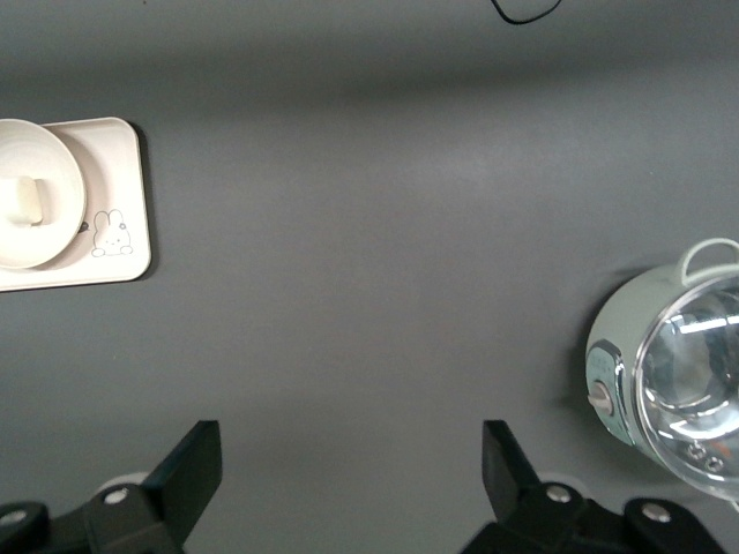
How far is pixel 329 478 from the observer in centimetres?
62.9

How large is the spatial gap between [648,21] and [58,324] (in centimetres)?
89.9

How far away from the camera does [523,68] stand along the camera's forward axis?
0.58 m

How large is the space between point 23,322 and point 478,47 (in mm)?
740

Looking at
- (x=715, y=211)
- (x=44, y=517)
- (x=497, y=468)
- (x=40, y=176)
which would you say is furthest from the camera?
(x=40, y=176)

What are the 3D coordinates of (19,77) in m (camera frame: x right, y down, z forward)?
(-0.490, -0.279, 0.615)

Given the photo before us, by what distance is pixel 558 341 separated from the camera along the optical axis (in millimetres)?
600

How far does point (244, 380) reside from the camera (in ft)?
2.05

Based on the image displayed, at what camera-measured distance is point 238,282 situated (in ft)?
2.02

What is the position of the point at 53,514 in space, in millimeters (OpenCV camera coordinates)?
(-467, 345, 649)

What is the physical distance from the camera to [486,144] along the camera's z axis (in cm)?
58.8

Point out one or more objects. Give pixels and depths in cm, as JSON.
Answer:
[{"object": "tray", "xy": [116, 248], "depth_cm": 62.0}, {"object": "plate", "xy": [57, 161], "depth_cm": 61.6}, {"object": "bun", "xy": [23, 202], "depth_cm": 61.0}]

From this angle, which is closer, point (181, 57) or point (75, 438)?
point (181, 57)

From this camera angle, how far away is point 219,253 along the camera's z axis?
0.62m

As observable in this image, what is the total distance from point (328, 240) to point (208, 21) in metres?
0.34

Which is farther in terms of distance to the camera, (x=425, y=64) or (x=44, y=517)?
(x=425, y=64)

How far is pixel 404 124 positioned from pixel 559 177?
216 millimetres

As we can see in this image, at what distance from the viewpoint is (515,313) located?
23.64 inches
